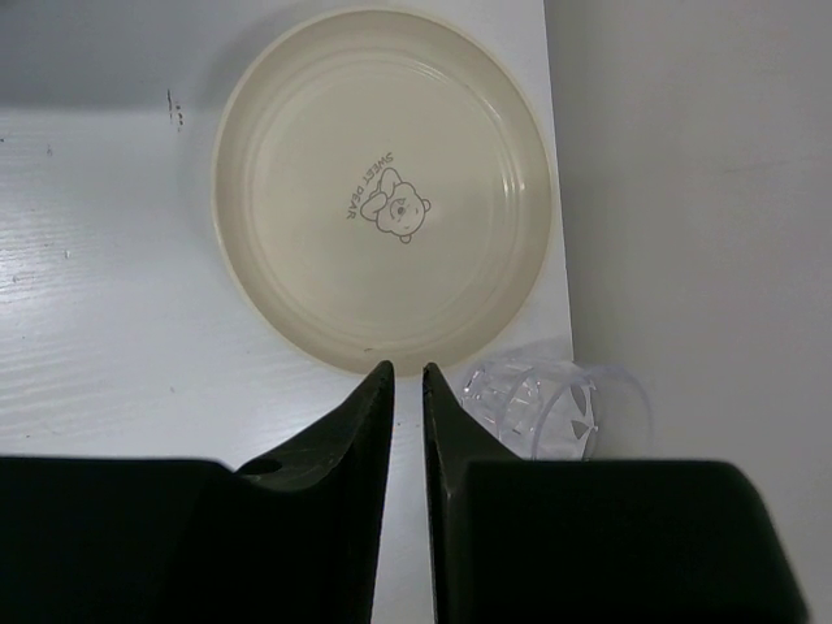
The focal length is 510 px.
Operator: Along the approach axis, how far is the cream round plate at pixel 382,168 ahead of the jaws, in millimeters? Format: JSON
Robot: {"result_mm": 166}
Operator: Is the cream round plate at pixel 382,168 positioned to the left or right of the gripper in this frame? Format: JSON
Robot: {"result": "left"}
